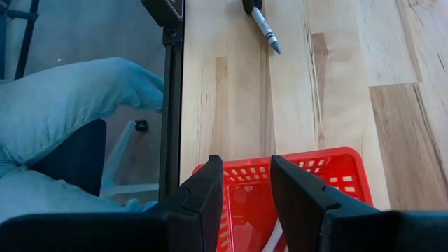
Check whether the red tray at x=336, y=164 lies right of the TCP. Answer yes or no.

yes

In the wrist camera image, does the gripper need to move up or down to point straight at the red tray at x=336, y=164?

down

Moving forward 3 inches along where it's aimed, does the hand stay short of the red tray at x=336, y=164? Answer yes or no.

no

